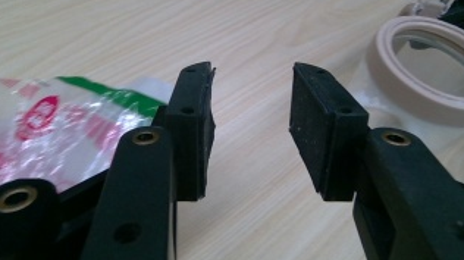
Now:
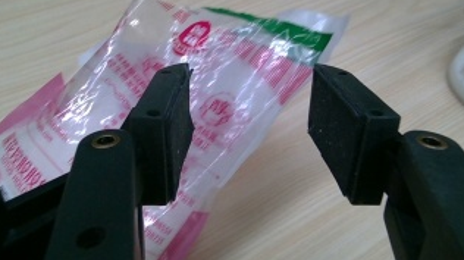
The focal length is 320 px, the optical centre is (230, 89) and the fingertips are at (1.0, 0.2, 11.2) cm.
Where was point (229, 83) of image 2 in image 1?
[75, 168]
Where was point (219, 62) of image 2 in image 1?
[66, 144]
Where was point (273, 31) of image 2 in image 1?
[123, 104]
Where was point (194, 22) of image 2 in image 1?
[42, 98]
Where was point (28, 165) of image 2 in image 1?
out of view
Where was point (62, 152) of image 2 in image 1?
out of view
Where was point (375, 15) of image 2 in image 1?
[258, 52]
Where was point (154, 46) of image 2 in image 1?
out of view
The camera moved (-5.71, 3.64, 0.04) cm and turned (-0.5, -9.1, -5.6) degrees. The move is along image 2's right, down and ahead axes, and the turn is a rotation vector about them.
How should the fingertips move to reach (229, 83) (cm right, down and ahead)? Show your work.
Same point in image 1: (75, 168)
Lens distortion: small
Corrected for the turn = (75, 168) rotated by (0.5, 9.1, 5.6) degrees = (128, 148)
Parallax in x = 128 - 229 = -101 px
Pixels from centre = 128 - 230 = -102 px
Depth = (focal length × move right - pixels from centre × move ahead) / parallax = (320 × (-5.71) - (-102) × 0.04) / (-101) = (-1827.2 - (-4.08)) / (-101) = -1823.12 / (-101) = 18.1 cm
Right of the camera = (x - centre x) × depth / focal length = (229 - 230) × 18.1 / 320 = -0.1 cm
Down from the camera = (y - centre y) × depth / focal length = (83 - 89) × 18.1 / 320 = -0.3 cm
Offset = (right, down, depth) - fingertips = (-0.1, -0.3, 18.1) - (1.0, 0.2, 11.2) = (-1.1, -0.5, 6.9) cm
Between the fingers? no
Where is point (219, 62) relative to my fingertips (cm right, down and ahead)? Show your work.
Same point in image 1: (66, 144)
Lens distortion: small
Corrected for the turn = (66, 144) rotated by (0.5, 9.1, 5.6) degrees = (122, 125)
Parallax in x = 122 - 219 = -97 px
Pixels from centre = 122 - 230 = -108 px
Depth = (focal length × move right - pixels from centre × move ahead) / parallax = (320 × (-5.71) - (-108) × 0.04) / (-97) = (-1827.2 - (-4.32)) / (-97) = -1822.88 / (-97) = 18.8 cm
Right of the camera = (x - centre x) × depth / focal length = (219 - 230) × 18.8 / 320 = -0.6 cm
Down from the camera = (y - centre y) × depth / focal length = (62 - 89) × 18.8 / 320 = -1.6 cm
Offset = (right, down, depth) - fingertips = (-0.6, -1.6, 18.8) - (1.0, 0.2, 11.2) = (-1.6, -1.8, 7.6) cm
Between the fingers? no
